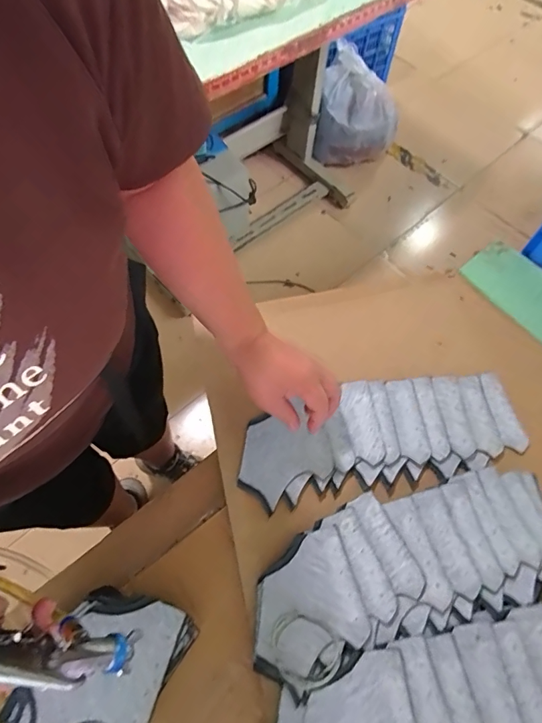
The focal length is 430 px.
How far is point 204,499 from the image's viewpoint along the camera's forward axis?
1.615ft

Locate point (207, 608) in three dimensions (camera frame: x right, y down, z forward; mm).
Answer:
(-65, 251, 443)

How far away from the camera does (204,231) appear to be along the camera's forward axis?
41.5 cm

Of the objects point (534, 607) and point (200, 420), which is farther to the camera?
point (200, 420)

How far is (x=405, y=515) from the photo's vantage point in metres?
0.457

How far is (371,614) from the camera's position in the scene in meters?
0.413

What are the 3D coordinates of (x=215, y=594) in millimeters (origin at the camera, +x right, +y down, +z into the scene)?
(-58, 241, 450)

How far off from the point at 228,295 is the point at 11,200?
0.246 metres

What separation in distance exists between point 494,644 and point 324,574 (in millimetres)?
163

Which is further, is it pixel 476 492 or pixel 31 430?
pixel 476 492

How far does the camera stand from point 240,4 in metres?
0.873

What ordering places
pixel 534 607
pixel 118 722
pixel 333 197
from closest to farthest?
pixel 118 722, pixel 534 607, pixel 333 197

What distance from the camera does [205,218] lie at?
41.3cm

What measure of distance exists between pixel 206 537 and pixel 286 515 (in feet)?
0.295

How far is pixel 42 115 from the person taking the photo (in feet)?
0.639

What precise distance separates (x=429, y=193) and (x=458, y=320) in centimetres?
137.7

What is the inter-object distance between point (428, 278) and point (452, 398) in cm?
19.8

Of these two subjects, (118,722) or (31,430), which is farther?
(118,722)

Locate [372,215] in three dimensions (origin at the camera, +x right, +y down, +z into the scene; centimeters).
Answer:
(39.9, -57.2, 170.9)

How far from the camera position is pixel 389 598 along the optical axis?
41.8cm

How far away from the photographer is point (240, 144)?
5.623 ft

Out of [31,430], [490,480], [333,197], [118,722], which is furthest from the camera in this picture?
[333,197]

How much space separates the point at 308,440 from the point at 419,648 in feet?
0.732
